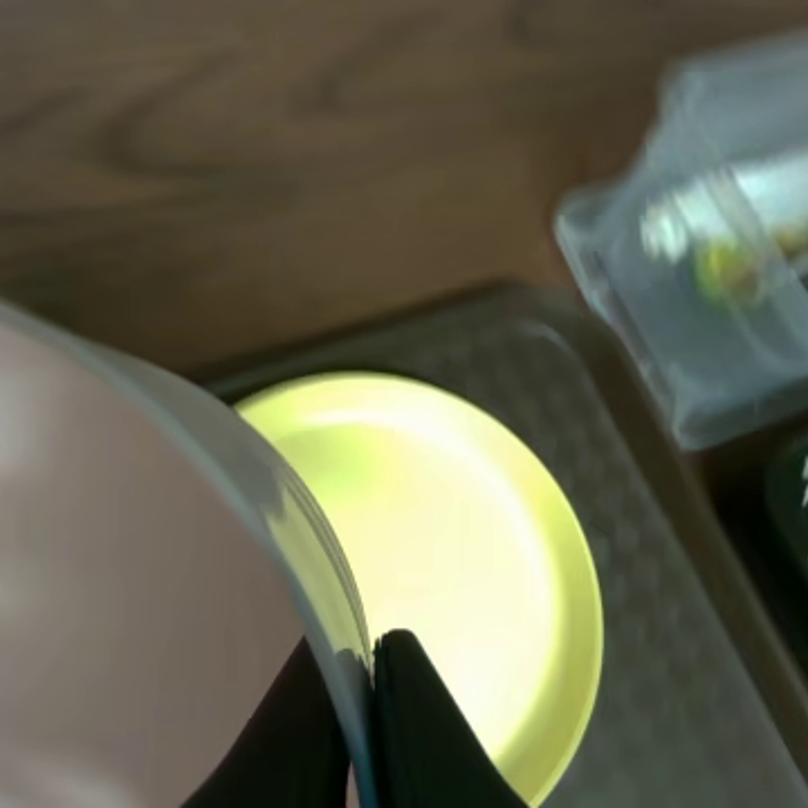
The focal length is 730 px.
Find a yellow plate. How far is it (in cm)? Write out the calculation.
Position in the image: (436, 492)
Endpoints: (354, 373), (576, 748)
Apparent size = sqrt((576 - 354)^2 + (748 - 373)^2) = 436 px
True size: about 17.3 cm
Distance = focal length * true size / apparent size = 730 * 17.3 / 436 = 29.0 cm
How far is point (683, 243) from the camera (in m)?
0.36
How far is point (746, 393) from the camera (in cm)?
35.7
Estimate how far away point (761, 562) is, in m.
0.31
